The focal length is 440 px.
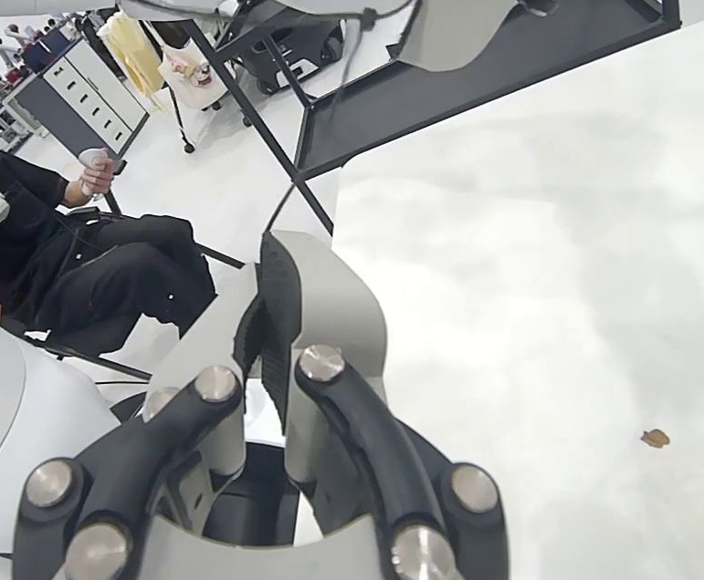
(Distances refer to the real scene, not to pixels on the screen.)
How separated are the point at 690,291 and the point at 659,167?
11.5cm

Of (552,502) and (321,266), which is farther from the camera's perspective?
(552,502)

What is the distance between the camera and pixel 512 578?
0.946 feet

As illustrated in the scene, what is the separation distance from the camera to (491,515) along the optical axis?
73 mm

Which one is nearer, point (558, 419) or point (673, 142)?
point (558, 419)

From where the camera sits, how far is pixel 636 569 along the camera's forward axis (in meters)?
0.27

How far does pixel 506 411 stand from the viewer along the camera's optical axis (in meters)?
0.34

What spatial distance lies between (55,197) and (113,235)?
17.8 centimetres

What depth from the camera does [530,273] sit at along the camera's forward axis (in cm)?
39.0

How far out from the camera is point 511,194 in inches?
17.11

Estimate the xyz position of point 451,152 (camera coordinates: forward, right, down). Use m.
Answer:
(0.497, 0.107, -0.146)

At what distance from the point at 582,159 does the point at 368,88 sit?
2.207 ft

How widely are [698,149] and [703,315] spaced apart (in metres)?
0.15

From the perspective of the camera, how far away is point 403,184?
50.5 cm

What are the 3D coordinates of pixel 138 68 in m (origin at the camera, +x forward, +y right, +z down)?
(1.429, -0.762, -0.777)

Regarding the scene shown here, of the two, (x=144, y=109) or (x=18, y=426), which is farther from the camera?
(x=144, y=109)

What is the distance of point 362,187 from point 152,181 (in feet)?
4.61

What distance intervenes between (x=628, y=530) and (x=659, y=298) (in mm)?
151

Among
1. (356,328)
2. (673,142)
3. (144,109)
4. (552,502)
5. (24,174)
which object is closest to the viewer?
(356,328)

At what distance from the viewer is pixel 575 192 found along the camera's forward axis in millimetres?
409

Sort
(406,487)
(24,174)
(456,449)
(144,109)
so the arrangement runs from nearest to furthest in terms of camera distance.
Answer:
(406,487)
(456,449)
(24,174)
(144,109)

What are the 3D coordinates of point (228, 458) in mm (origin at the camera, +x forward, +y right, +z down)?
(85, -23, 32)

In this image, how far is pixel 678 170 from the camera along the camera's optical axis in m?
0.38
